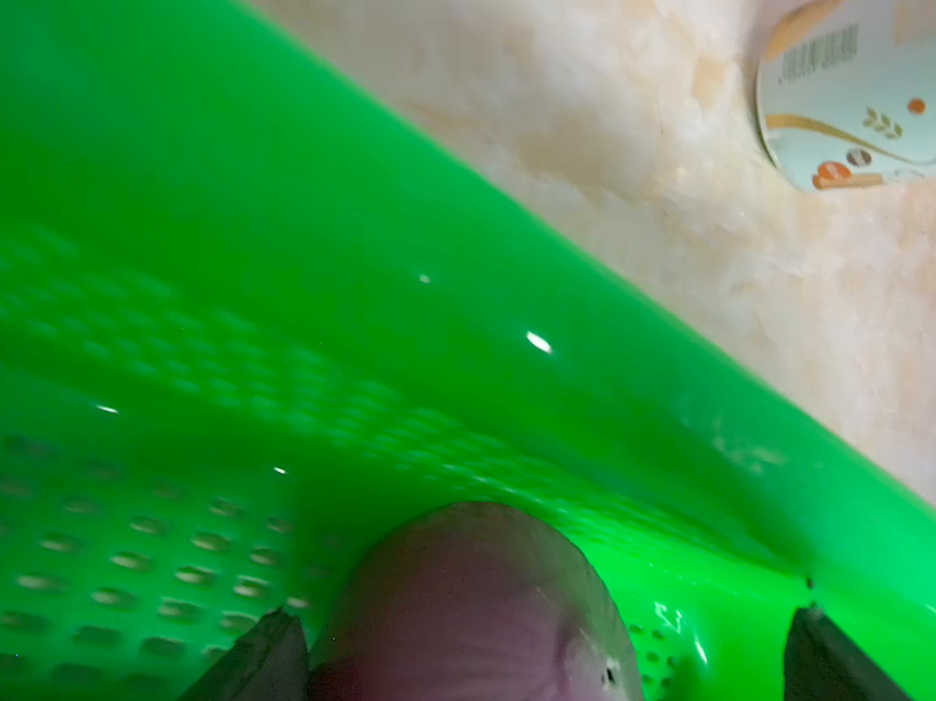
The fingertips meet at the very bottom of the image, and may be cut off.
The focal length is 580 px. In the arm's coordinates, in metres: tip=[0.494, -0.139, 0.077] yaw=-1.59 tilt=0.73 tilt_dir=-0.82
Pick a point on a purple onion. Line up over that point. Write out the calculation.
Purple onion: at (474, 685)
Spot straight below the gripper: (521, 641)
Offset right in the picture ≈ -0.008 m
Offset up in the picture ≈ -0.005 m
Picture right, in the arm's axes = (cos(yaw), sin(yaw)) = (cos(-1.59), sin(-1.59)) = (-0.019, -1.000)
Picture up, in the arm's axes = (-sin(yaw), cos(yaw)) = (1.000, -0.019)
Move = offset right × picture right + offset up × picture up = -0.008 × (-0.019, -1.000) + (-0.005) × (1.000, -0.019) = (-0.005, 0.008) m
New position = tip + move = (0.494, -0.139) + (-0.005, 0.008) = (0.489, -0.131) m
Length of the move = √((-0.005)² + 0.008²) = 0.009 m
Already lined up (within 0.02 m)? 0.009 < 0.02, so yes
